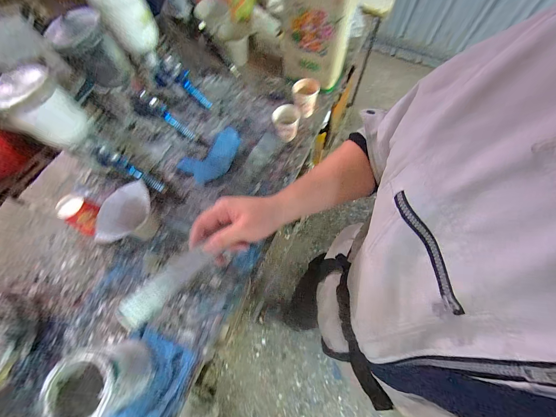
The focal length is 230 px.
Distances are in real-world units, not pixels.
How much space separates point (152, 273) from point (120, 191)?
20.0cm

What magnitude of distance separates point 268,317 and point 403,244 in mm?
1255

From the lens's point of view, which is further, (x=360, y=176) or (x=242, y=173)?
(x=242, y=173)

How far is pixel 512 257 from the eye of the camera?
0.561 feet

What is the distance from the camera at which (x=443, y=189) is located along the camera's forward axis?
20.9 centimetres

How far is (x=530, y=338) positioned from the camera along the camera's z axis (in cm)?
16.5

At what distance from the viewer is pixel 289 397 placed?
1.21 meters

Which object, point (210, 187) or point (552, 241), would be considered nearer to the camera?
point (552, 241)

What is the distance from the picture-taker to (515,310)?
172mm

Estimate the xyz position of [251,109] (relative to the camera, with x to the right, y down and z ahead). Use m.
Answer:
(-0.086, -0.321, 0.755)

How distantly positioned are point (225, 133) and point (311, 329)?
115.3 centimetres

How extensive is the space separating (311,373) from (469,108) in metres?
1.43

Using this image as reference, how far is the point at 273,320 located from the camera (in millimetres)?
1336

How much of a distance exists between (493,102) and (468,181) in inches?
2.43

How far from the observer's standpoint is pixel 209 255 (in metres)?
0.34

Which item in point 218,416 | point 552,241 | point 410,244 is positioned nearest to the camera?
point 552,241

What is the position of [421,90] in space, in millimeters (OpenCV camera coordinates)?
(147, -121, 239)

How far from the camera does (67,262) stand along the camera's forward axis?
563 mm

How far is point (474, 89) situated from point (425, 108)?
4.2cm

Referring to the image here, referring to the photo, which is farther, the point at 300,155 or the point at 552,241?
the point at 300,155

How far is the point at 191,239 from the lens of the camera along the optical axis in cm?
33.6

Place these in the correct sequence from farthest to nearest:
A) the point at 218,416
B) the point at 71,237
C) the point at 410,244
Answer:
the point at 218,416 > the point at 71,237 > the point at 410,244

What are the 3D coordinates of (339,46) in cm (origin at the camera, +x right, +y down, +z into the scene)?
(17.0, -44.6, 64.3)
